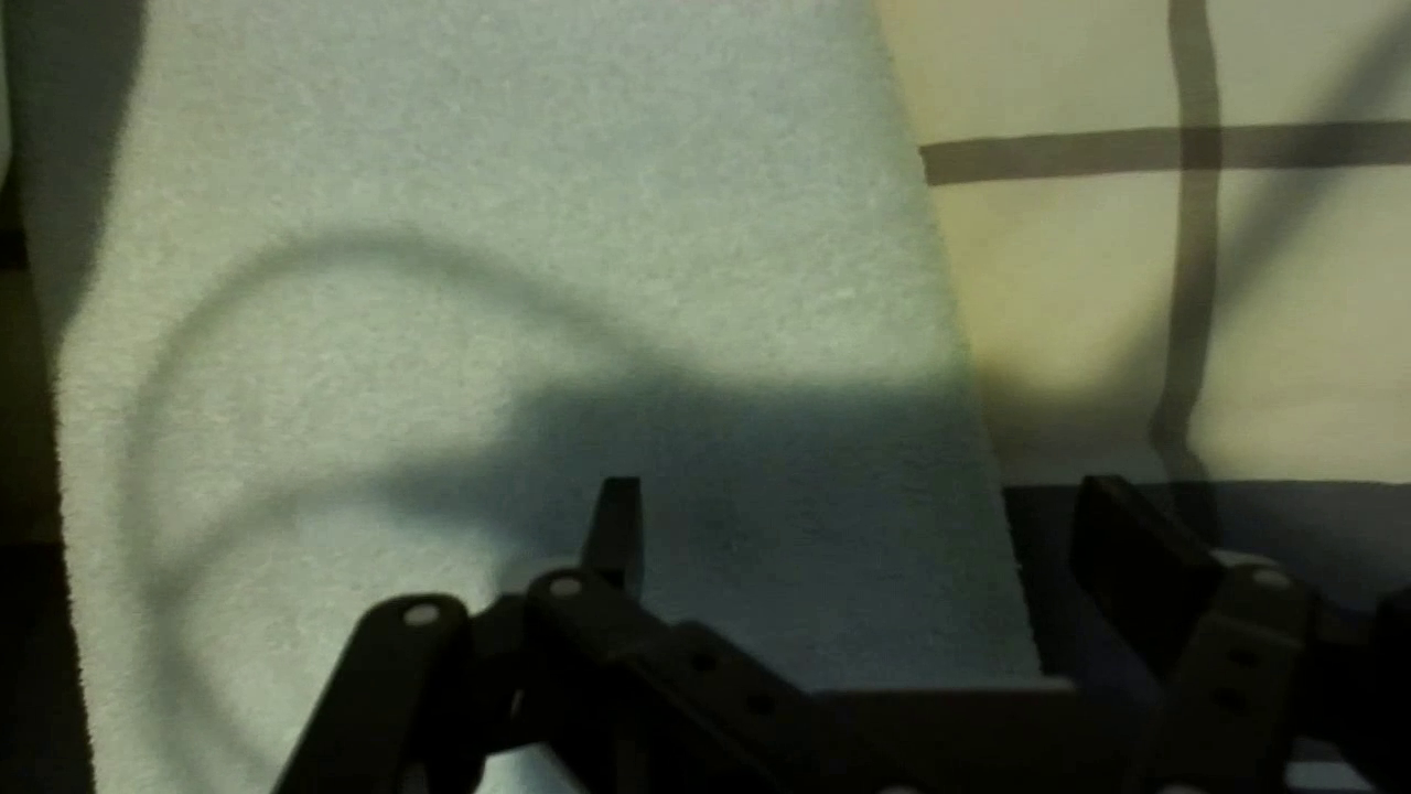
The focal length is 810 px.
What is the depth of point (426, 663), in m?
0.098
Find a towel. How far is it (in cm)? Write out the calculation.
Location: (477, 255)
Opposite edges: (58, 407), (946, 282)
Size in the image = sqrt((946 - 58)^2 + (407 - 282)^2) = 897 px
Actual size: about 20.1 cm
Depth = focal length * actual size / size in the image = 810 * 20.1 / 897 = 18.2 cm
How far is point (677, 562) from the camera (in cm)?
17.1
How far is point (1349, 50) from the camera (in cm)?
17.5
